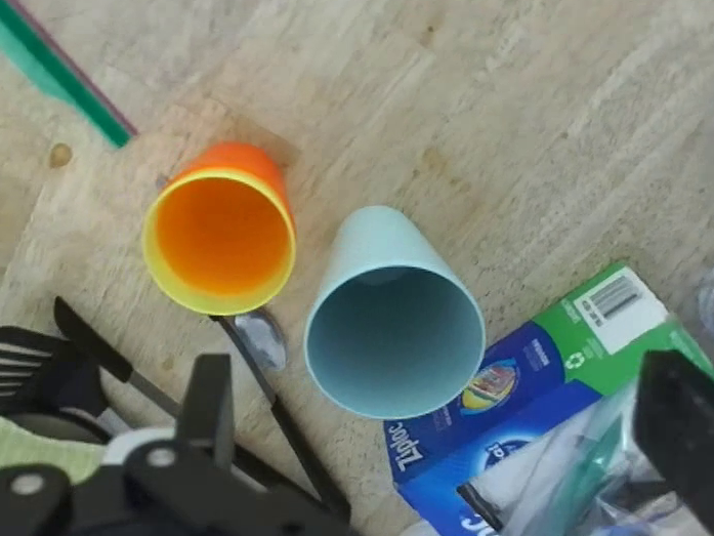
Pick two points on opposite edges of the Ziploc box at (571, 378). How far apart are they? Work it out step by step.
Real size ≈ 18.9 cm
Edges: (410, 503), (664, 306)
Size in pixels = √((664 - 410)² + (503 - 306)²) = 321 px
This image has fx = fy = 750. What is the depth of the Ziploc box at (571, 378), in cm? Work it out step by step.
Distance = focal length · real size / size in pixels = 750 · 18.9 / 321 = 44.2 cm
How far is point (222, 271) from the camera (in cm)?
41.3
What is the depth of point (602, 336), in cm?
42.7
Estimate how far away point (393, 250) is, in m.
0.365
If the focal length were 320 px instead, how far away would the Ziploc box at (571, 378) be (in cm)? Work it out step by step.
Distance = focal length · real size / size in pixels = 320 · 18.9 / 321 = 18.8 cm
